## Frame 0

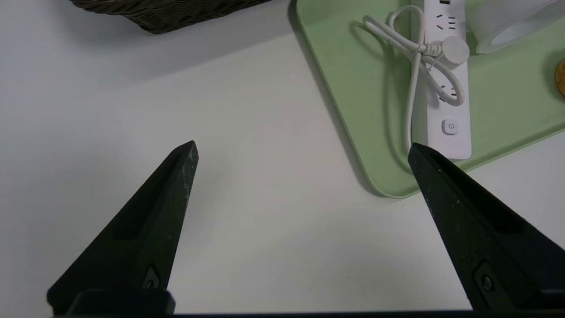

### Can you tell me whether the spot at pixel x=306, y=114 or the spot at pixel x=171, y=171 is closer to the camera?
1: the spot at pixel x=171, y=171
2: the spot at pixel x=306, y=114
1: the spot at pixel x=171, y=171

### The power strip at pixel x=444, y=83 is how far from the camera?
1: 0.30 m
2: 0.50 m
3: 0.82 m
1: 0.30 m

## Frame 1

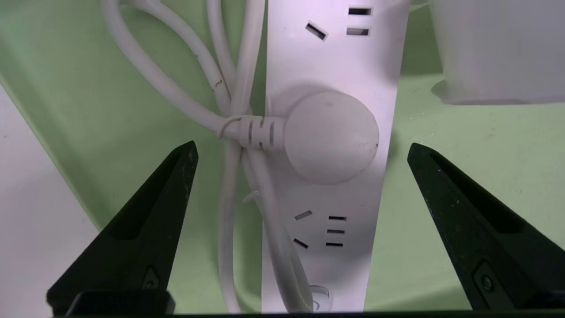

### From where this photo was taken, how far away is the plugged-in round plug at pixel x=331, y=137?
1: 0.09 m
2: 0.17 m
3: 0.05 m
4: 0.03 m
1: 0.09 m

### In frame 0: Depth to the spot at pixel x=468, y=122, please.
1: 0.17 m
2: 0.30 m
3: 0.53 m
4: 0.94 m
2: 0.30 m

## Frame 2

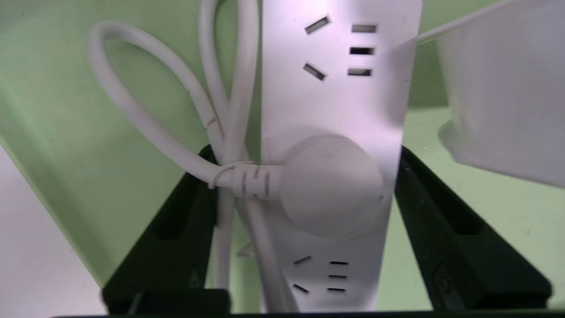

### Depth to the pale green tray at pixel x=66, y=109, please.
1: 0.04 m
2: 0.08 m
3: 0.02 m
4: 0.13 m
4: 0.13 m

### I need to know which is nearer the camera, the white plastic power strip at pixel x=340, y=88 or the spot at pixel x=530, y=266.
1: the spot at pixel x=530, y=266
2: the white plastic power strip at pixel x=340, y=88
1: the spot at pixel x=530, y=266

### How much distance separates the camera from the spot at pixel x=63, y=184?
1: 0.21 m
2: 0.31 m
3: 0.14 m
3: 0.14 m

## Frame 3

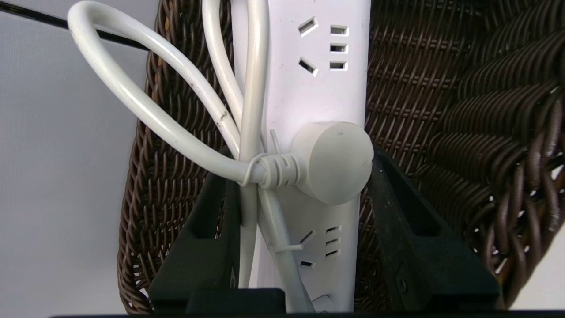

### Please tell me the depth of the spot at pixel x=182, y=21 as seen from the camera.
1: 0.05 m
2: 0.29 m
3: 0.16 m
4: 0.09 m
3: 0.16 m

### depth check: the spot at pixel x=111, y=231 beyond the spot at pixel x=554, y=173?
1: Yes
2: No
1: Yes

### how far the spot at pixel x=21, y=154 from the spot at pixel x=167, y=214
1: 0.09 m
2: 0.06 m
1: 0.09 m

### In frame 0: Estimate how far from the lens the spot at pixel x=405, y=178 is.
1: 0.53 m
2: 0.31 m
2: 0.31 m

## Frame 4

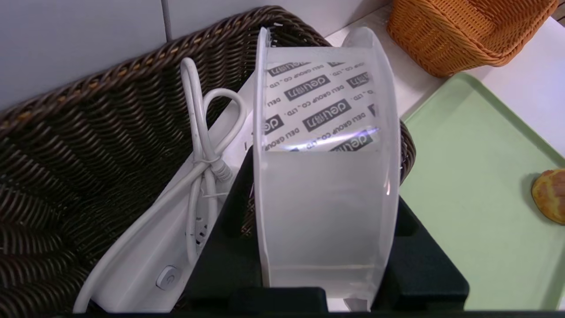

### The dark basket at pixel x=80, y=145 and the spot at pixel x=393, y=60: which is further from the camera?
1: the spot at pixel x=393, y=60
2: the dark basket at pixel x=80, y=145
1: the spot at pixel x=393, y=60

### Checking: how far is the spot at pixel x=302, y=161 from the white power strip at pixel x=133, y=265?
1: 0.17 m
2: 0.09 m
1: 0.17 m

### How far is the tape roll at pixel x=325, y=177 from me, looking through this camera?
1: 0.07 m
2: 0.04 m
1: 0.07 m

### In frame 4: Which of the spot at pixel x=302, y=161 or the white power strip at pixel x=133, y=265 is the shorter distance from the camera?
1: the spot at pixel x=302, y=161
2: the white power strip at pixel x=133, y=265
1: the spot at pixel x=302, y=161

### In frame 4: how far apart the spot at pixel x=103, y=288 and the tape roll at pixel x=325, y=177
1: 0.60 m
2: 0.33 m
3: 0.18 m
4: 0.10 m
3: 0.18 m

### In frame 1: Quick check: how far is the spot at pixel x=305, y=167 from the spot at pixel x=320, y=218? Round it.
0.03 m

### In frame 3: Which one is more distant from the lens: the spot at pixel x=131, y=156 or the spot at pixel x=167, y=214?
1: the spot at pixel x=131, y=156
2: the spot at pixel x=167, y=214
2: the spot at pixel x=167, y=214

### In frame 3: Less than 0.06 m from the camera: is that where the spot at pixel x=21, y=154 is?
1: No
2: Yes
1: No

